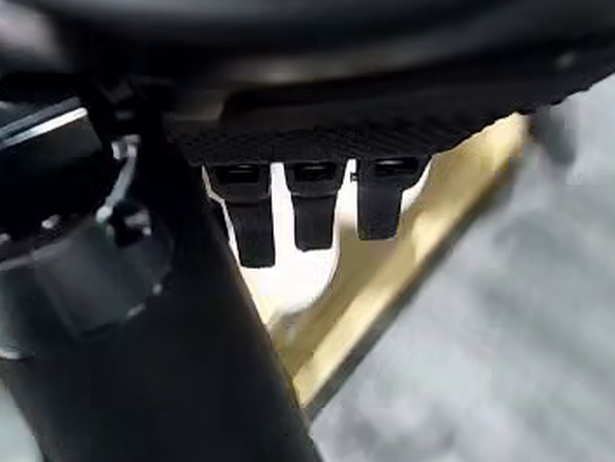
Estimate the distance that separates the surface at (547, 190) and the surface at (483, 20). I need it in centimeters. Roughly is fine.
67 centimeters.

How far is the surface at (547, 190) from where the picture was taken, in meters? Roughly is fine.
0.66 meters.

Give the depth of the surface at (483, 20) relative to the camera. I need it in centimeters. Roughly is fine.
5 centimeters.

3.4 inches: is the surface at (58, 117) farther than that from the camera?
No.

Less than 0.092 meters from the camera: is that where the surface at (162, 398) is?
Yes.

